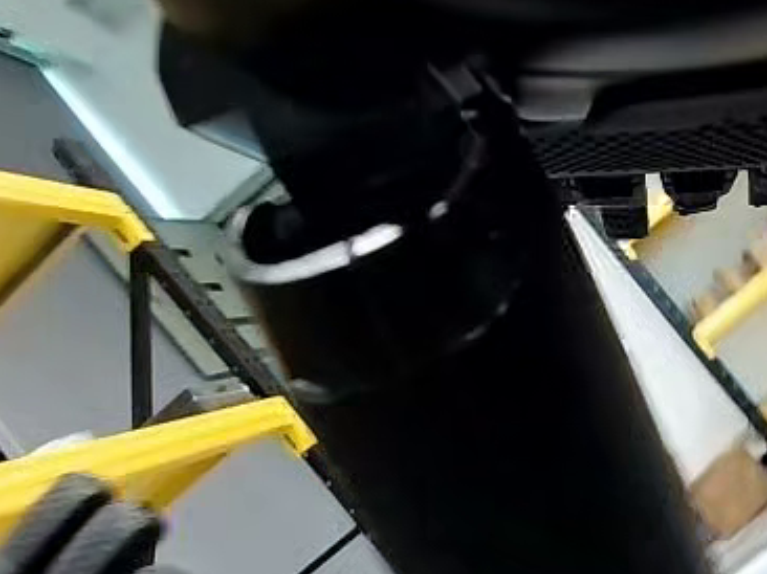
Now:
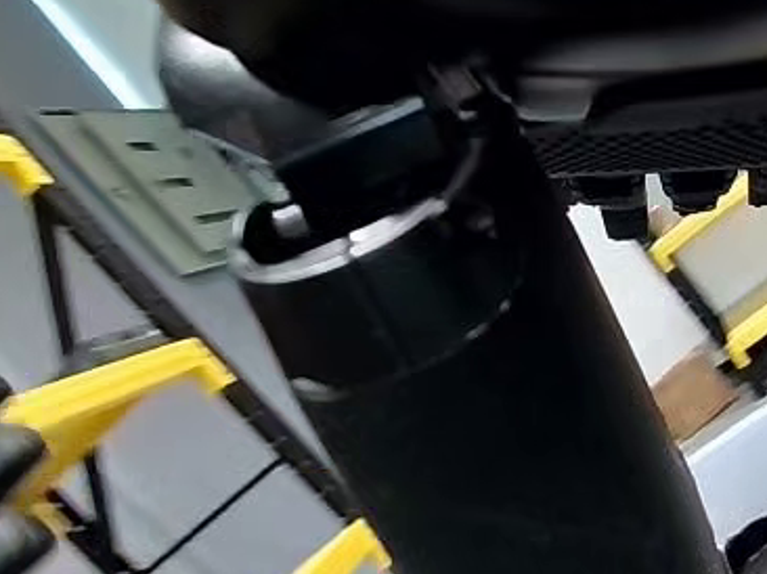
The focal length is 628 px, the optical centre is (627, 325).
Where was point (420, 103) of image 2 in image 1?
on the gripper
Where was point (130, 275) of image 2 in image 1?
[221, 332]
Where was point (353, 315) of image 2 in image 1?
on the gripper
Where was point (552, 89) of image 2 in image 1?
on the gripper
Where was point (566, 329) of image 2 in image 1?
on the gripper
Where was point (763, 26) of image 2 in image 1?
on the gripper
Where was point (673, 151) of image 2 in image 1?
on the gripper
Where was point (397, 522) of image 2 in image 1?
on the gripper
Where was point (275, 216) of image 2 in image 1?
on the gripper
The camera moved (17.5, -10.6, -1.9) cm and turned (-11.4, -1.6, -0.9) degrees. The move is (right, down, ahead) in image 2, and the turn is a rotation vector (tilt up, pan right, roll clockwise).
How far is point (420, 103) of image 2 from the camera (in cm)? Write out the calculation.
In image 1: it moves with the camera, so can't triangulate
Estimated depth ≈ 5.9 cm
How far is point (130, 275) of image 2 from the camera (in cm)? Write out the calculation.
In image 1: (221, 332)
Lens distortion: small
Without the rotation = (221, 332) rotated by (11.4, 1.6, 0.9) degrees = (239, 200)
Shift in x = 239 - 130 = 109 px
Pixels from centre = 239 - 627 = -388 px
Depth = (focal length · move right - pixels from centre · move ahead) / shift = (628 · 17.5 - (-388) · (-1.9)) / 109 = (10990 - 737.2) / 109 = 10252.8 / 109 = 94.1 cm
